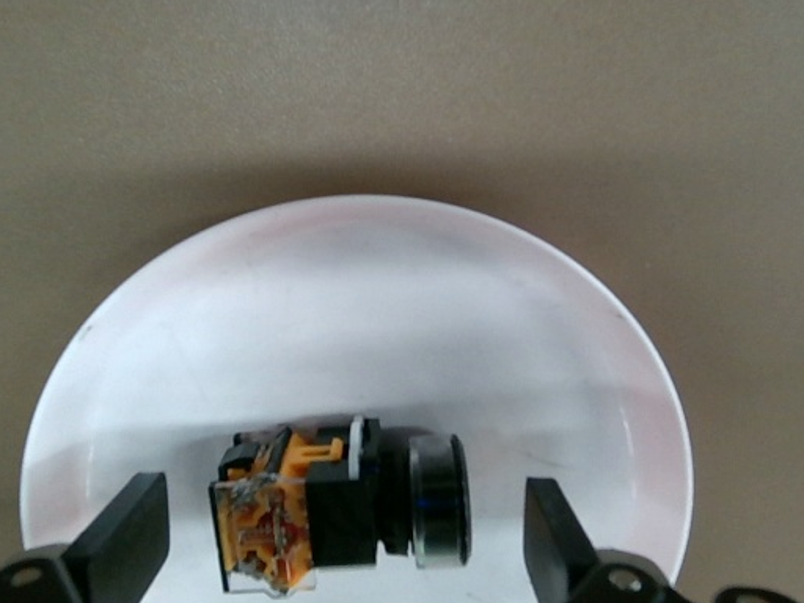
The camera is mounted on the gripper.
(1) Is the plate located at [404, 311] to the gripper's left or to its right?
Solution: Right
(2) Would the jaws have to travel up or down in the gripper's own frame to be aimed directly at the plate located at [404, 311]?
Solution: Up
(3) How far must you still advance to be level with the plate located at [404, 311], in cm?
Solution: 1.6 cm
